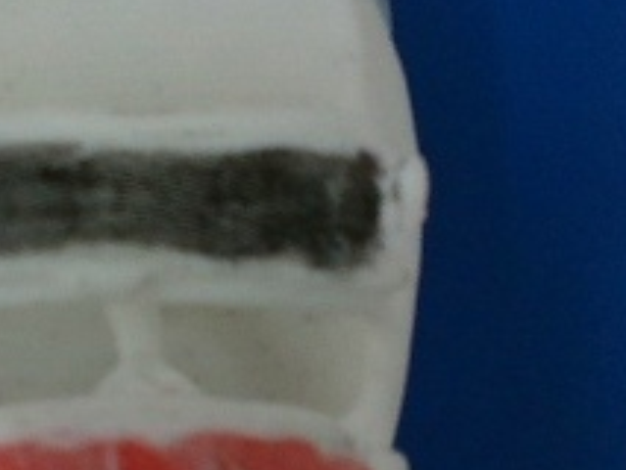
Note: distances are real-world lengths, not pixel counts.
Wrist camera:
1. Q: distance between pixel (30, 289) and pixel (183, 418)? Use a full sentence.
Pixel (30, 289) and pixel (183, 418) sit about 14 mm from each other.
2. Kindly provide the distance between pixel (304, 359) and pixel (160, 221). Use a full sentence.
The straight-line distance between pixel (304, 359) and pixel (160, 221) is 16 mm.
3. which one is more distant pixel (124, 130) or pixel (521, 309)
Use a full sentence.
Of the two, pixel (124, 130) and pixel (521, 309), the farther is pixel (521, 309).
4. I want to know how far pixel (160, 221) is from the camera. Use a full sentence.
The image puts pixel (160, 221) at a depth of 91 mm.
5. what is distance of pixel (30, 289) to the camera
Use a full sentence.
The z-distance from the camera to pixel (30, 289) is 90 mm.
6. what depth is pixel (304, 359) at
Use a full sentence.
From where the picture was taken, pixel (304, 359) is about 98 mm away.
